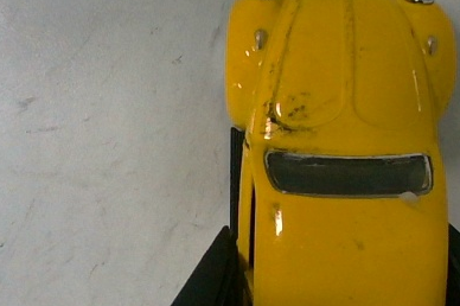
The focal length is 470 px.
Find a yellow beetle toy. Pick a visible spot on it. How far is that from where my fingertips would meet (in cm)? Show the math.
Where the fingertips would meet: at (310, 238), depth ≈ 10.0 cm
Yellow beetle toy: at (344, 197), depth ≈ 7.9 cm
Forward = object depth − fingertip depth = 7.9 − 10.0 = -2.1 cm
Right of the fingertips ≈ 0.4 cm
Down from the fingertips ≈ -1.2 cm
Straight-line distance = √(forward² + right² + down²) = √((-2.1)² + 0.4² + (-1.2)²) = 2.5 cm
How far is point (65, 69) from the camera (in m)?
0.109
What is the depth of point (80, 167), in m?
0.113
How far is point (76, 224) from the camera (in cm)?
11.5
